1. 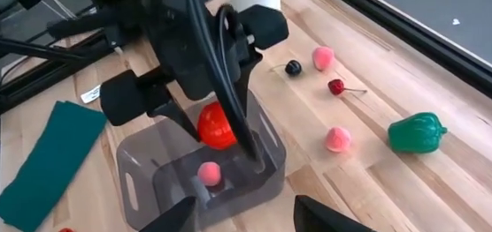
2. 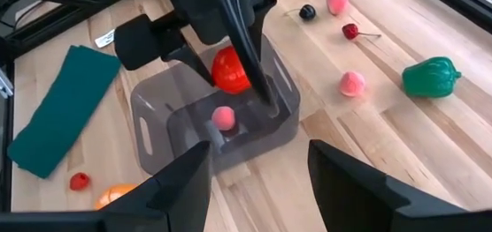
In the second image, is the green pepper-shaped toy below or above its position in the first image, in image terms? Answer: above
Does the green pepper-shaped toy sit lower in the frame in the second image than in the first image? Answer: no
